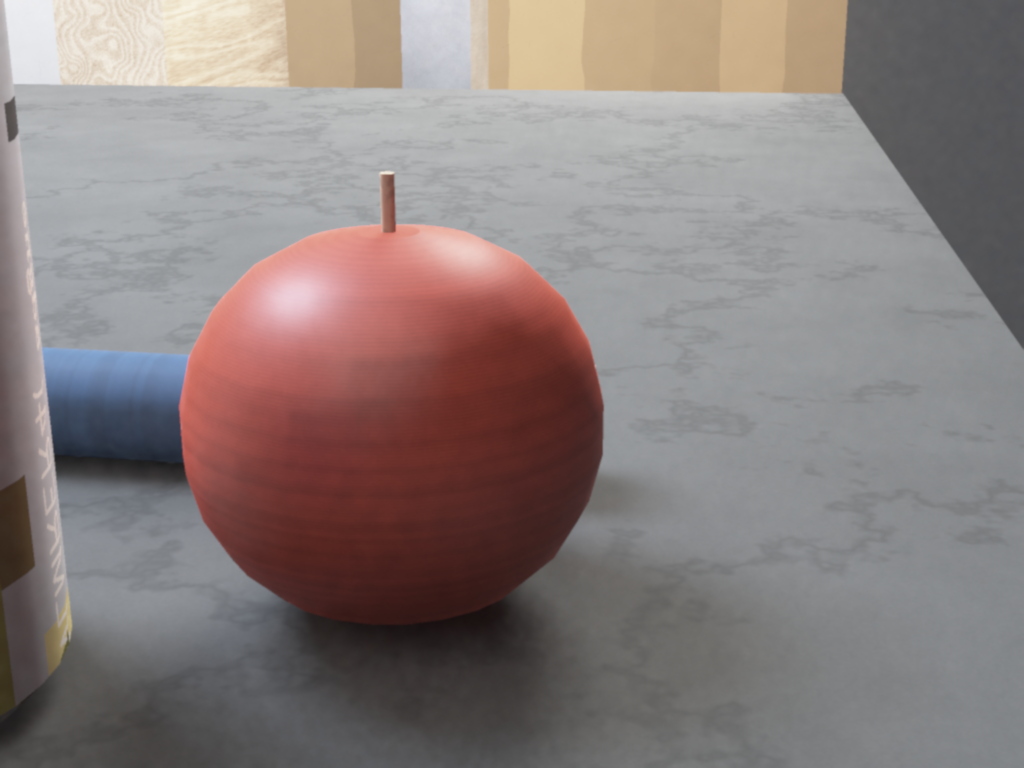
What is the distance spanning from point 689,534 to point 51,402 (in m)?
0.145

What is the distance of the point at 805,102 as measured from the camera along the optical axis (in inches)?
37.12

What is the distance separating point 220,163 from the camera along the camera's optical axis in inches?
28.76

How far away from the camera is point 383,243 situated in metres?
0.246

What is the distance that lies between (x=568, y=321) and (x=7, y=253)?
92mm

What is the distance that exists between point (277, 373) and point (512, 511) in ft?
0.142

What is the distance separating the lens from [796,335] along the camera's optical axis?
1.439ft

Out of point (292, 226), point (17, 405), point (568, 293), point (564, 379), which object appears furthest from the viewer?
point (292, 226)

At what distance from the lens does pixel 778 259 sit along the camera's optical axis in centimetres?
53.1

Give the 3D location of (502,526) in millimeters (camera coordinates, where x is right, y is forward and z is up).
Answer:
(-2, 237, -23)

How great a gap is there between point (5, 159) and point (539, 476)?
0.311 feet

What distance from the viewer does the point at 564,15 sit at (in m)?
2.992

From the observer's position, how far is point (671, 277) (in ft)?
1.662

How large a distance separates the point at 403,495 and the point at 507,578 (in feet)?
0.094

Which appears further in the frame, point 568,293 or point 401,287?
point 568,293

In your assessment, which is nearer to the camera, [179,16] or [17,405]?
[17,405]

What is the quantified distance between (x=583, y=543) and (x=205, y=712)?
0.298ft

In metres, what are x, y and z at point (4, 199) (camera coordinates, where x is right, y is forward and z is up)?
(-0.074, 0.214, 0.027)

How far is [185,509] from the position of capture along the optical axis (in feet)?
1.032

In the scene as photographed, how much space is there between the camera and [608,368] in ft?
1.339

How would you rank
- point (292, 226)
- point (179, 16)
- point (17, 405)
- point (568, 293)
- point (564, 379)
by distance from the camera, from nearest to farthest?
point (17, 405), point (564, 379), point (568, 293), point (292, 226), point (179, 16)

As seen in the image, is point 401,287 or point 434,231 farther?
point 434,231

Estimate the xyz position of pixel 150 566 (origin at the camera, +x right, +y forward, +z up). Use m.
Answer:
(-0.071, 0.288, -0.036)
